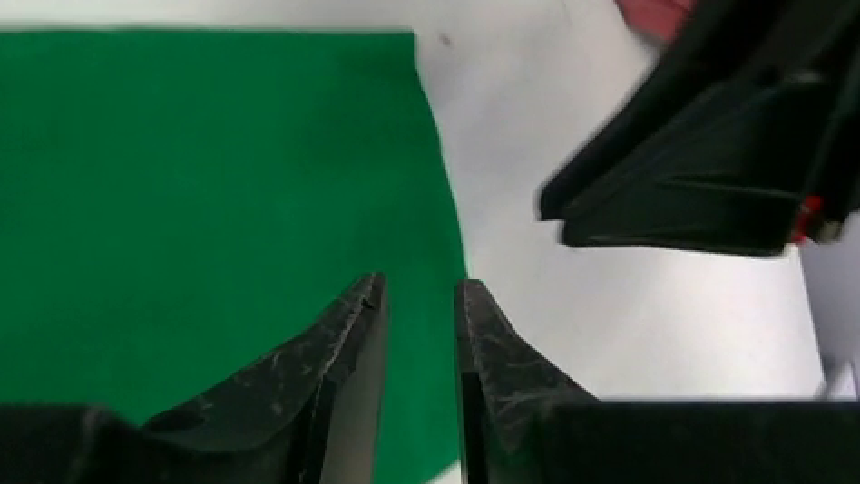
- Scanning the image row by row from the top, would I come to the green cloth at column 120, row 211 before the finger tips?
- yes
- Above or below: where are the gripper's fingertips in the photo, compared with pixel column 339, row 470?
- above
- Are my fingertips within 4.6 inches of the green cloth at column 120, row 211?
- no
